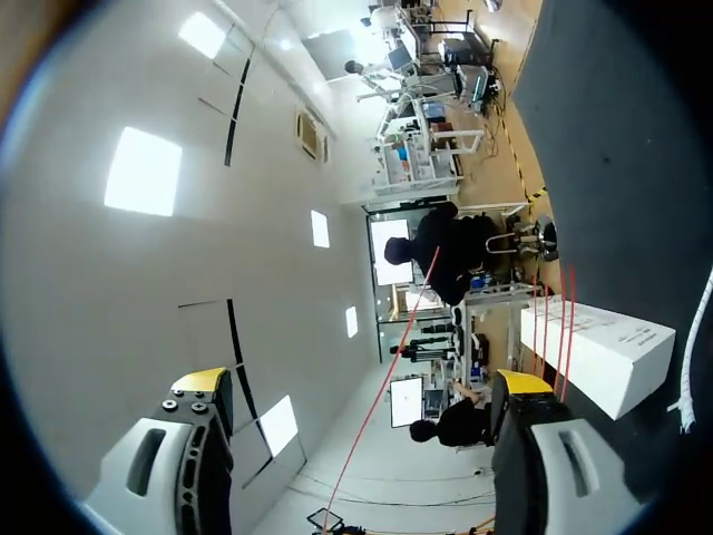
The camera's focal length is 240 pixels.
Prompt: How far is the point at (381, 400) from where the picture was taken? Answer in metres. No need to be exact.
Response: Approximately 4.1 m.

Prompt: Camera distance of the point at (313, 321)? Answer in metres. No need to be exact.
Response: Approximately 3.3 m.

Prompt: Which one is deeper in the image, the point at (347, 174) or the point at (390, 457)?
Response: The point at (347, 174).

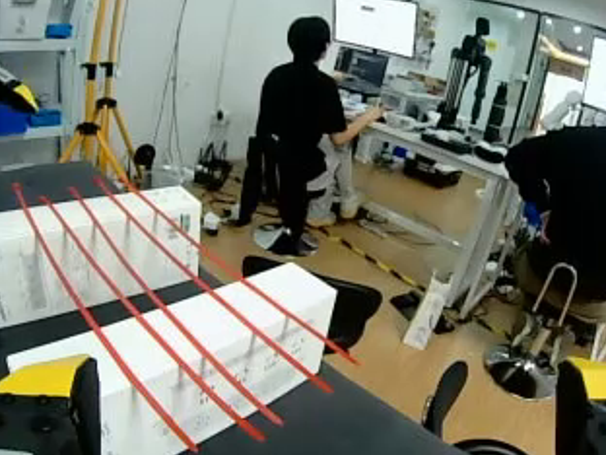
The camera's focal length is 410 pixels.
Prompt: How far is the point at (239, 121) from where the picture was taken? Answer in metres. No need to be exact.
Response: Approximately 3.2 m.

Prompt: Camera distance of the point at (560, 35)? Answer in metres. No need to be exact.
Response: Approximately 4.5 m.

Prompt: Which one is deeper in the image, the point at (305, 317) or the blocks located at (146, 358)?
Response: The point at (305, 317).

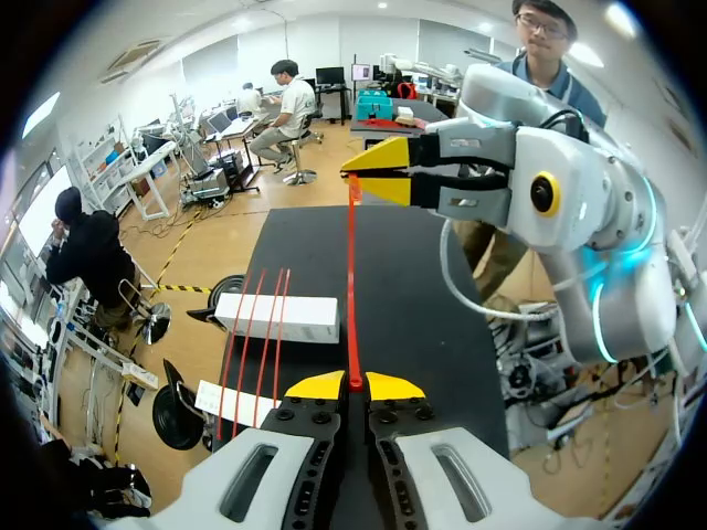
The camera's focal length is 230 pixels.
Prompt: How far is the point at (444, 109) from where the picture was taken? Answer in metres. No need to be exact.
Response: Approximately 3.5 m.

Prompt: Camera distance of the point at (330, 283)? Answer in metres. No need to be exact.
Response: Approximately 0.6 m.

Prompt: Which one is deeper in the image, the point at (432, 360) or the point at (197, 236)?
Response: The point at (197, 236).

